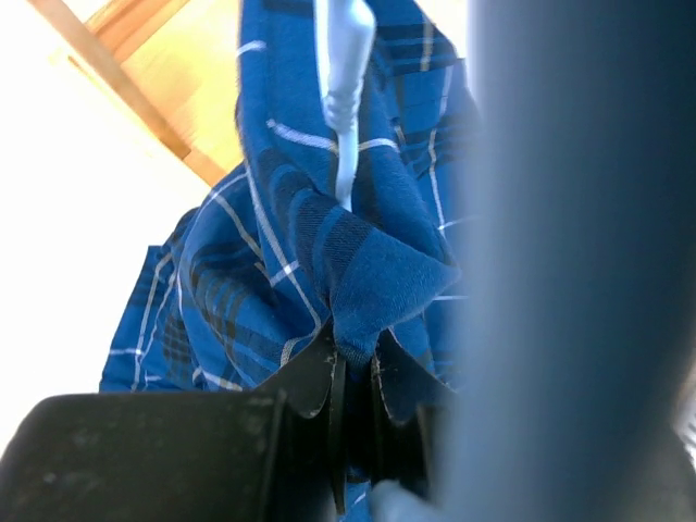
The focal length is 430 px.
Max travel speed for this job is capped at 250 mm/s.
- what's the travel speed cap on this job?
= 250 mm/s
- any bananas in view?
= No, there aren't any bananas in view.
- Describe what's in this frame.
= Black gripper fingers are pinching a blue plaid cloth with white and dark lines, with a pale blue rod-like piece against it, a blurry blue-grey shape close to the lens on the right, and a wooden piece in the upper left.
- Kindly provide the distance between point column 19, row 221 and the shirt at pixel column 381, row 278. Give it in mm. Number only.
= 450
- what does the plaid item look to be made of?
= It looks like soft woven fabric, probably cotton or similar.
